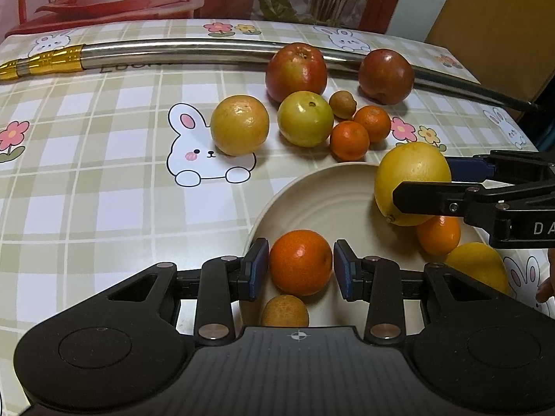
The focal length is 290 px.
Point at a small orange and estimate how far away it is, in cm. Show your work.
Location: (349, 140)
Edges: (330, 140), (369, 140)
Size in pixels = 369 - 330 = 39 px
True size: about 3.4 cm
Distance = focal length * true size / size in pixels = 290 * 3.4 / 39 = 25.3 cm
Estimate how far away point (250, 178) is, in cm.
21.6
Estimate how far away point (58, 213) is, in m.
0.152
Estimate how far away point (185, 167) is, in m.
0.206
